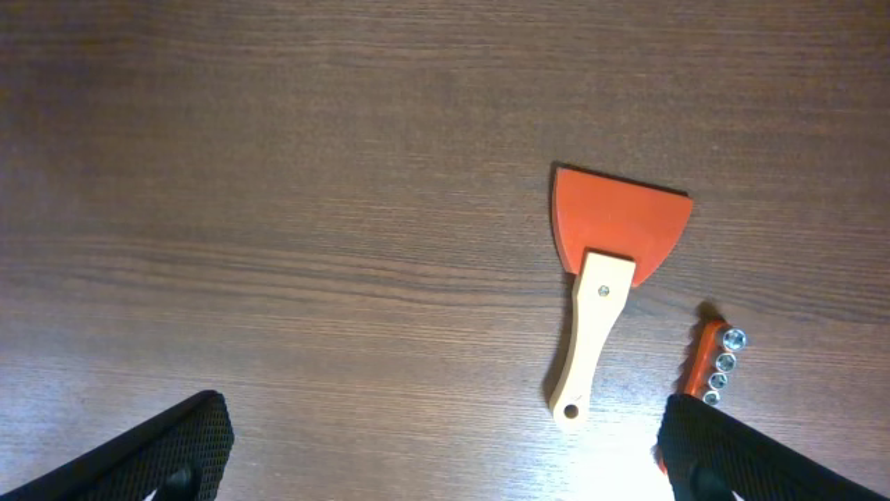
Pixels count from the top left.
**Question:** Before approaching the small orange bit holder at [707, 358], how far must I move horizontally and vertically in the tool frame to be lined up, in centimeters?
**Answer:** Move the gripper 18.7 cm to the right and 13.1 cm down.

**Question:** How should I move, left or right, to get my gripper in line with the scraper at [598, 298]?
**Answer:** Hmm, right.

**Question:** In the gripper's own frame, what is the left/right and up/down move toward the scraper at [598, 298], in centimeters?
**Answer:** The alignment correction needed for the scraper at [598, 298] in the end effector's frame is 10.8 cm to the right and 9.0 cm down.

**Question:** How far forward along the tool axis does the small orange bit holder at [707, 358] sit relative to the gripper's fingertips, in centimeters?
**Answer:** It's 18.6 cm.

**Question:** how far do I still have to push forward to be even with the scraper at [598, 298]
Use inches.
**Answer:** Approximately 7.8 in.

